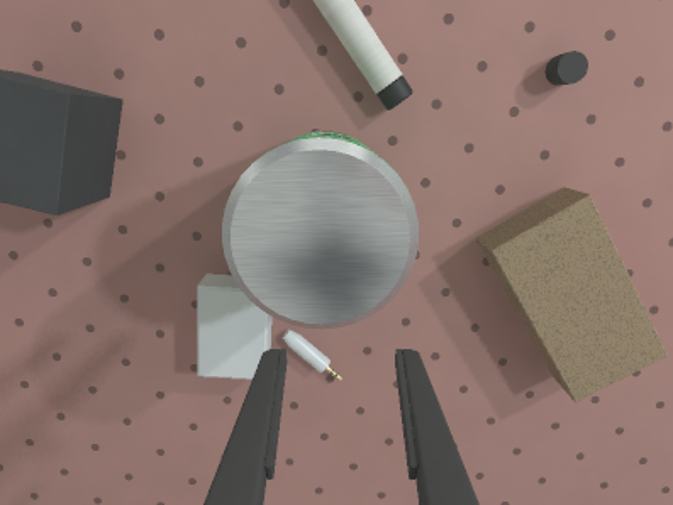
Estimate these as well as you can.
1. what is distance between the marker at x=343, y=16 and the plug at x=309, y=353
Reply in plain English.
Just about 0.193 m.
2. What's the depth of the marker at x=343, y=16 in this frame? Reply in plain English.
Looks like 0.239 m.
3. Estimate how far the block at x=229, y=329 lies from the can at x=321, y=231 in the physical scene. Reply in plain English.
approx 0.129 m
